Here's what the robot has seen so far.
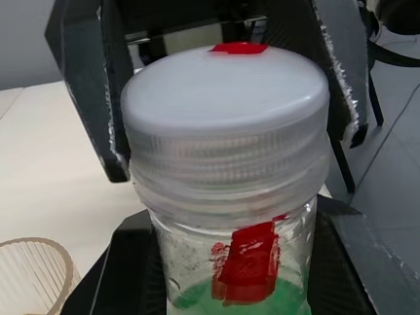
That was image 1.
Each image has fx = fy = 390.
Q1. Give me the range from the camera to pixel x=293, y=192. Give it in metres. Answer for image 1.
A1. approximately 0.063 metres

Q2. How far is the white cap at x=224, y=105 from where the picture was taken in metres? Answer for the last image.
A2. approximately 0.059 metres

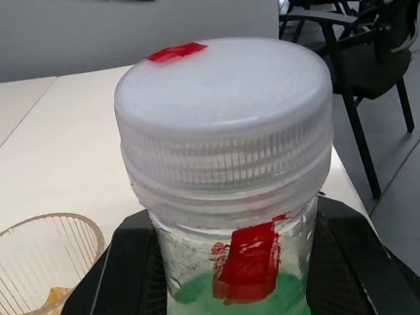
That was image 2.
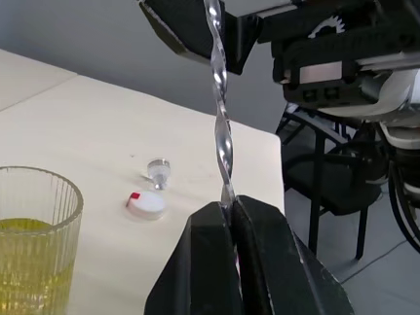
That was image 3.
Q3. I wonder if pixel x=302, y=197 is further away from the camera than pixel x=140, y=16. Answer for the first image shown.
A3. no

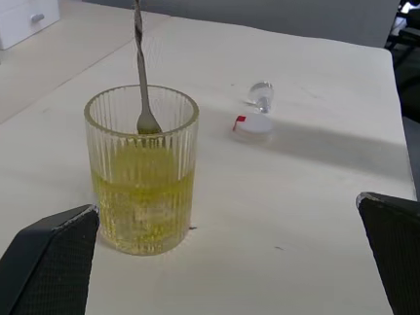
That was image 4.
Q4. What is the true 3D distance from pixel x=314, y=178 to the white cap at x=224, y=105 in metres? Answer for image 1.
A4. approximately 0.020 metres

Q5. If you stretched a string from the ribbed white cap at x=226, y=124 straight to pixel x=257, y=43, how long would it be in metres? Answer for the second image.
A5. approximately 0.029 metres

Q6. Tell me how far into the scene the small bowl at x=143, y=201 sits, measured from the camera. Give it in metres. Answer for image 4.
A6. approximately 0.233 metres

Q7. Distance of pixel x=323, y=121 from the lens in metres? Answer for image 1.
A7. approximately 0.063 metres

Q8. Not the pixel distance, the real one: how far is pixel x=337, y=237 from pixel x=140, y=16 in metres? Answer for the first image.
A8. approximately 0.088 metres

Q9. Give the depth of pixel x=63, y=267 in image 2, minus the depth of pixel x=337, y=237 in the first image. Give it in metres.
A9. 0.160 metres

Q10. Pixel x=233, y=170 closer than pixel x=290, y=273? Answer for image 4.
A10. no

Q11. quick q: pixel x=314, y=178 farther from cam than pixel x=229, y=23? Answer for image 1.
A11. no

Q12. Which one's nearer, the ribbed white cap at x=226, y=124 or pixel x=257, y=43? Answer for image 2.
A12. the ribbed white cap at x=226, y=124

